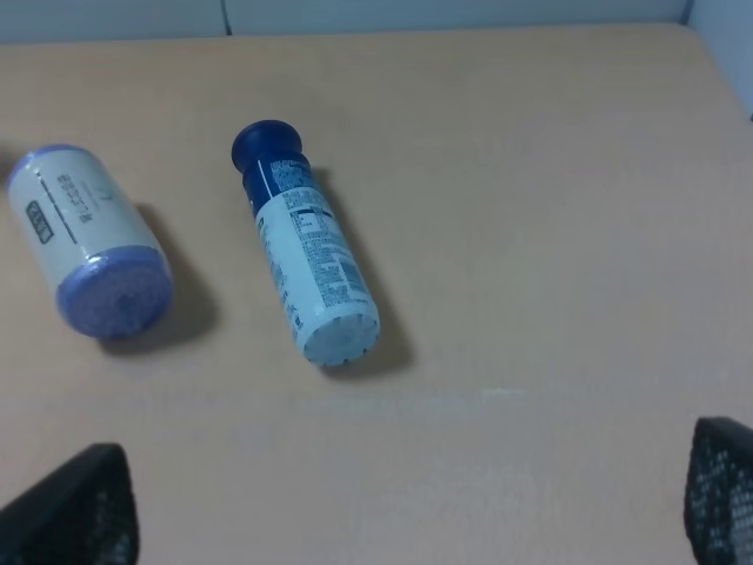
The gap between the jaw tips and the bottle at (327, 303) is about 27.6 centimeters.
